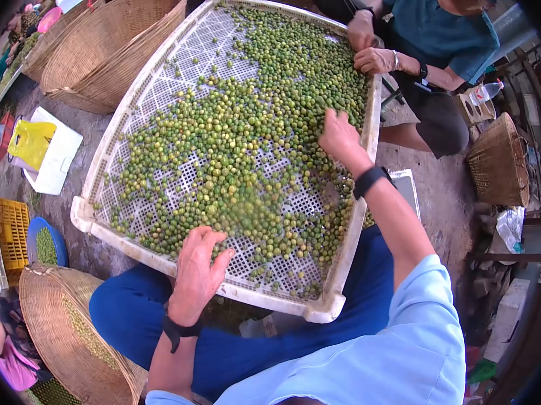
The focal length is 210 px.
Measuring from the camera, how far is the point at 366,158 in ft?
1.01

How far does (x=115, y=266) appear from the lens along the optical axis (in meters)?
0.59

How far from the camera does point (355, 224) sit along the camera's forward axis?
1.230ft

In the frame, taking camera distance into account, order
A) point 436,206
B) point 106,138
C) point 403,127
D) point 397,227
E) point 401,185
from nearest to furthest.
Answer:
point 397,227
point 106,138
point 403,127
point 401,185
point 436,206

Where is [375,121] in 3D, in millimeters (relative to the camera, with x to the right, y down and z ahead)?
(239, -182, 403)

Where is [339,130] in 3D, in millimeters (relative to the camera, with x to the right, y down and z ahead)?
(123, -126, 338)

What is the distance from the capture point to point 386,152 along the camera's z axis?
75.7 centimetres

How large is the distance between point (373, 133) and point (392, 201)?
0.672 feet

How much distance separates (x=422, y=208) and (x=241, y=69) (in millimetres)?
902

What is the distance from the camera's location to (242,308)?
0.63 metres

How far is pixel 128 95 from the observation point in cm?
34.1

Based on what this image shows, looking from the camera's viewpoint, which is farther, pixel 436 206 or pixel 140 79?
pixel 436 206

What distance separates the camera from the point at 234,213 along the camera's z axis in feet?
1.24

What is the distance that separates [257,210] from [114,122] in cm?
37.3

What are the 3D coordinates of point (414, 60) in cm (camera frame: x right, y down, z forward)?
(37.8, -36.6, 34.5)

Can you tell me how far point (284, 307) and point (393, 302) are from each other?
0.19 m

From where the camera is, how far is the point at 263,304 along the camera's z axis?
338mm

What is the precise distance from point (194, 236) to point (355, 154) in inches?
11.18

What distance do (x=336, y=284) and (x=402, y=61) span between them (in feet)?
1.81

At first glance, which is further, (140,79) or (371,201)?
(140,79)

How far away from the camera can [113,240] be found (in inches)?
12.46

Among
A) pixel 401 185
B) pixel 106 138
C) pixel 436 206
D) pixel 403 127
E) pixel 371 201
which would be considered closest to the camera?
pixel 371 201
